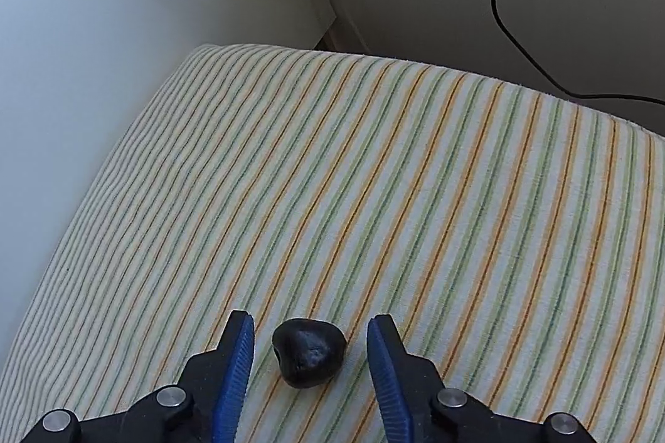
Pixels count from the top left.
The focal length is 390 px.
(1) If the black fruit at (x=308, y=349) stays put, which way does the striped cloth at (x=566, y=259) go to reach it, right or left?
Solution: left
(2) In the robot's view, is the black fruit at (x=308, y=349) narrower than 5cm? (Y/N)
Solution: Y
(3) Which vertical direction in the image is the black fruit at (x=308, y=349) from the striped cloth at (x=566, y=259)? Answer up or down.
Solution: down
